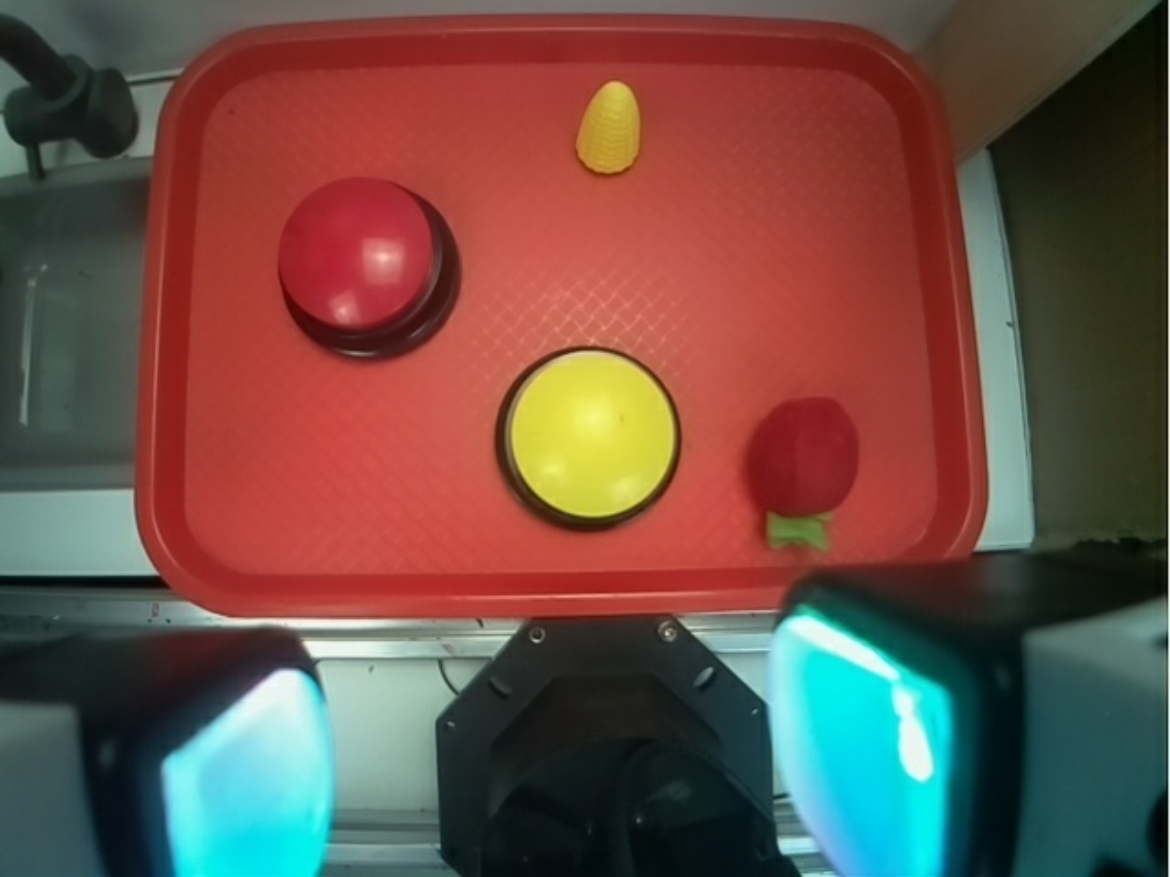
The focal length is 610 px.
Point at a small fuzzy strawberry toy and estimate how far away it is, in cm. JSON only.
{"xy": [803, 459], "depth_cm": 26.3}
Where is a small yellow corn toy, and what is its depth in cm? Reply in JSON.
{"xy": [609, 126], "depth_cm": 27.4}
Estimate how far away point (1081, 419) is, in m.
0.280
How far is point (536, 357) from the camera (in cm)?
29.4
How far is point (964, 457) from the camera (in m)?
0.288
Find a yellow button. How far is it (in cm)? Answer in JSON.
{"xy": [591, 435], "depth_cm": 25.9}
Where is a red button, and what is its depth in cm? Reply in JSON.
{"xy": [362, 256], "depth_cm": 25.8}
